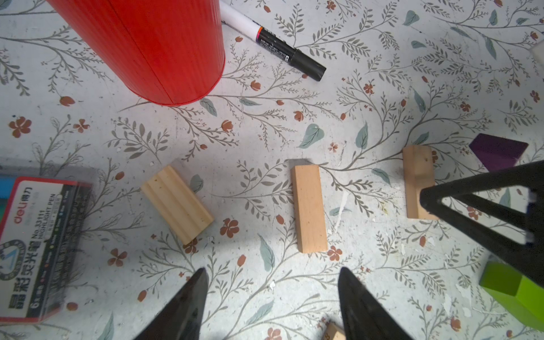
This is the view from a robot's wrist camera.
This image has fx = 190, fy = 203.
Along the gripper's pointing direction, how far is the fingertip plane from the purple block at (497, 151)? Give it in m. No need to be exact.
Roughly 0.14 metres.
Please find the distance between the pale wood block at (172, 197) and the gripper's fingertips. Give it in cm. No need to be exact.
Roughly 11 centimetres.
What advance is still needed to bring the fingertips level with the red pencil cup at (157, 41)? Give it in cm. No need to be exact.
Roughly 8 centimetres.
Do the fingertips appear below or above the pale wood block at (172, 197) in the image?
Below.
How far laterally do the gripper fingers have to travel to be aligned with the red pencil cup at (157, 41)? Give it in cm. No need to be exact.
Left by 7 centimetres.
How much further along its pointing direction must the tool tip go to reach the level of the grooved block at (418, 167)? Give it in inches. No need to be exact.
Roughly 5 inches.
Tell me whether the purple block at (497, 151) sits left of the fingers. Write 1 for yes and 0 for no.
0
